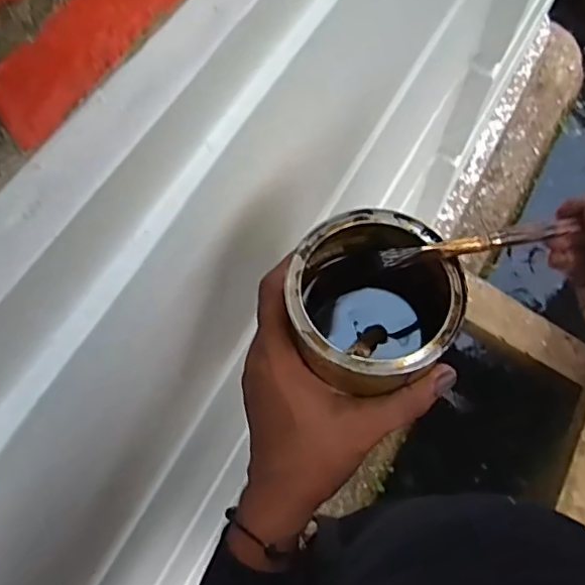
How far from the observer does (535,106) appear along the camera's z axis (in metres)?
1.870

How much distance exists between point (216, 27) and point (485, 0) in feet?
2.620

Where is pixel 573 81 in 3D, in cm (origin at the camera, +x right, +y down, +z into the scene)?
(100.5, -76.3, 196.2)

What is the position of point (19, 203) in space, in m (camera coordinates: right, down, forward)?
(-0.110, -0.037, 0.229)

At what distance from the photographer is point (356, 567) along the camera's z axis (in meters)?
0.483

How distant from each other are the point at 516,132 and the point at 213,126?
5.858 feet

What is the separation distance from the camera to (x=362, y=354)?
0.992 feet

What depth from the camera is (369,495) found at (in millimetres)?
1585

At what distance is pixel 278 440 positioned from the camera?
0.341 m

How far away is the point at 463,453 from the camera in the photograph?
5.905ft

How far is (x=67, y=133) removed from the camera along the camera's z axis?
241mm

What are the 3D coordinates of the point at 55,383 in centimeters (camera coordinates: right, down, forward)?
(-11.3, 4.2, 27.5)

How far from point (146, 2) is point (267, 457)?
0.826 feet

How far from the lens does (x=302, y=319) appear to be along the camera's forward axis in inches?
12.23

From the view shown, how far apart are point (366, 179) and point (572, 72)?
1372 millimetres

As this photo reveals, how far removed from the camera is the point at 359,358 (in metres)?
0.301
